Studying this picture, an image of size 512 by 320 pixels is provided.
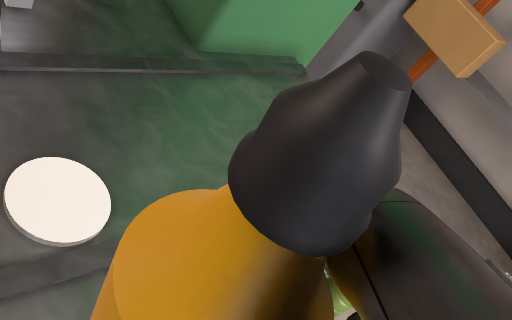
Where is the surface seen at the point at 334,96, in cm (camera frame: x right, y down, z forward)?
(1.5, -1.2, 9.0)

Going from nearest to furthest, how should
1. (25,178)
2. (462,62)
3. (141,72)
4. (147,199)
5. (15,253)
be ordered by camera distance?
(15,253) → (25,178) → (147,199) → (141,72) → (462,62)

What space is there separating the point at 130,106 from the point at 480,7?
2.542m

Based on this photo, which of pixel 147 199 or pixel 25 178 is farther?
pixel 147 199

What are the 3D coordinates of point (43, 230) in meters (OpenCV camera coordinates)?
(-0.196, 0.065, 0.438)

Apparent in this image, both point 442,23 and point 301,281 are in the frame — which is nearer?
point 301,281

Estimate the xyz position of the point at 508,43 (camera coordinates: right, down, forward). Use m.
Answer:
(1.512, -0.697, 2.835)

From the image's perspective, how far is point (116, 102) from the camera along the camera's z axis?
601mm

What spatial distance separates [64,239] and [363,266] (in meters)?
0.393

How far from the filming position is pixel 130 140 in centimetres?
57.5

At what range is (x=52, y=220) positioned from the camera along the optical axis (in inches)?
17.65

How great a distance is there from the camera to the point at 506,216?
291.1 cm

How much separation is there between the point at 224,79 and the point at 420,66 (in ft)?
7.842

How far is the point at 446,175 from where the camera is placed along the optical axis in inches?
123.66

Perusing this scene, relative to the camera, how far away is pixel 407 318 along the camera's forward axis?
8.9 centimetres

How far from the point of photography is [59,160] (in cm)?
49.3

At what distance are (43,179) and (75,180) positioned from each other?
0.031 meters

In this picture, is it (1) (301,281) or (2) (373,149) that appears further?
(1) (301,281)

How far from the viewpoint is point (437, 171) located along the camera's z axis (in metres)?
3.118

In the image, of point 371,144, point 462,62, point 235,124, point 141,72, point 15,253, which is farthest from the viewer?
point 462,62

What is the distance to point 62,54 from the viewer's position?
590mm

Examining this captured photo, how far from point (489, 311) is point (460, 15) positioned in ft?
8.233

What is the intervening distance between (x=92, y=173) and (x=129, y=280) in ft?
1.333
